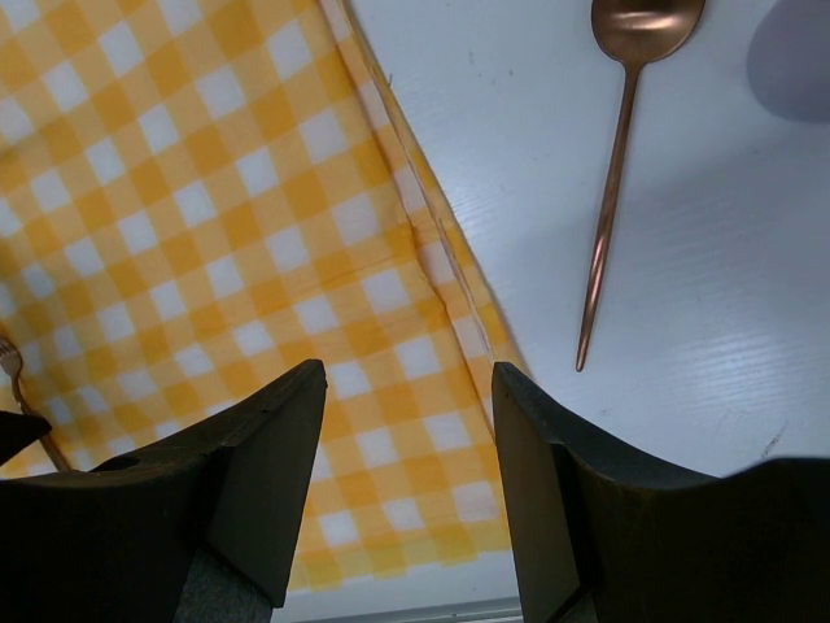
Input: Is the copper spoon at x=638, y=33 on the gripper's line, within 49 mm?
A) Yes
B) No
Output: B)
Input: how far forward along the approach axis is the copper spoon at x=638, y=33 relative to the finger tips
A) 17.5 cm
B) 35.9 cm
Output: A)
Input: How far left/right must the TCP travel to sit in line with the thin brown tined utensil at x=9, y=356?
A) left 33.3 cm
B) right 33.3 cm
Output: A)
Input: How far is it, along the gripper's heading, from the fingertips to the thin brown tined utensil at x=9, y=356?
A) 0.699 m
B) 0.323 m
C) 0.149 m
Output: C)
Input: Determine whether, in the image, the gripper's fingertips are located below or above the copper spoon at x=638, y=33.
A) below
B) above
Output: A)
